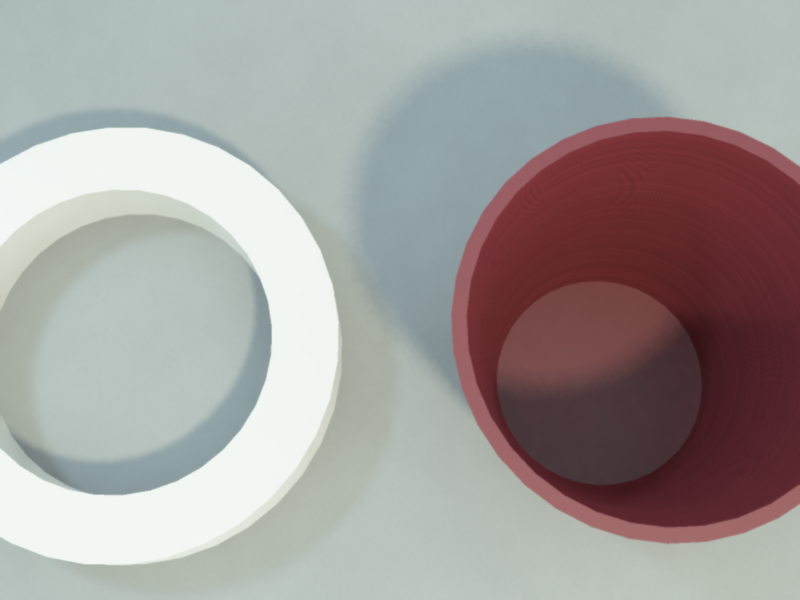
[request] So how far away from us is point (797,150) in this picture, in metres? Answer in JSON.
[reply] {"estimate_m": 0.357}
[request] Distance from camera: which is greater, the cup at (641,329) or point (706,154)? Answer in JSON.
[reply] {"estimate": "cup at (641,329)"}
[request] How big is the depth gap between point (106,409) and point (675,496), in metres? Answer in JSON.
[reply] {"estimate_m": 0.050}
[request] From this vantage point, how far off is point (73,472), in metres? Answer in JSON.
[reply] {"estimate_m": 0.339}
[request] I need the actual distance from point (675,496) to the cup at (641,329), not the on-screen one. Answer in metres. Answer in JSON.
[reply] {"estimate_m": 0.062}
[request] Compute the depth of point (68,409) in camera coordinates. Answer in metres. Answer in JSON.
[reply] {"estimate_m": 0.343}
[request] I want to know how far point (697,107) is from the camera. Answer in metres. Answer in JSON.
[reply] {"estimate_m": 0.360}
